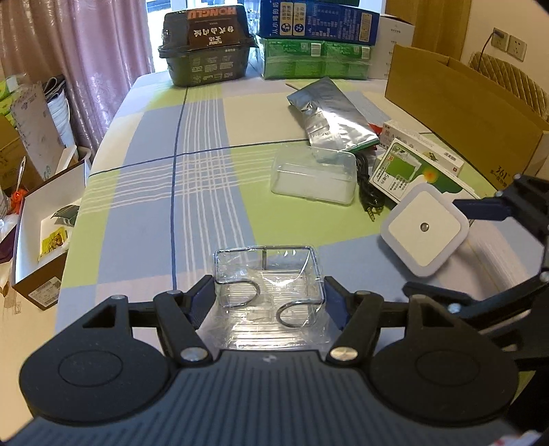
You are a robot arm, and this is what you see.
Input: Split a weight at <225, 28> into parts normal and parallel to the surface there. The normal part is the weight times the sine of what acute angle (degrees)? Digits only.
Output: 12
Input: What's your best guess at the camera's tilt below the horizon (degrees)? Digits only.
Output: 50
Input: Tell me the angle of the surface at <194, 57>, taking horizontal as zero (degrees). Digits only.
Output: 76
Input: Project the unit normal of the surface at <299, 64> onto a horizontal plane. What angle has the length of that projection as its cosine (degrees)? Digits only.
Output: 2
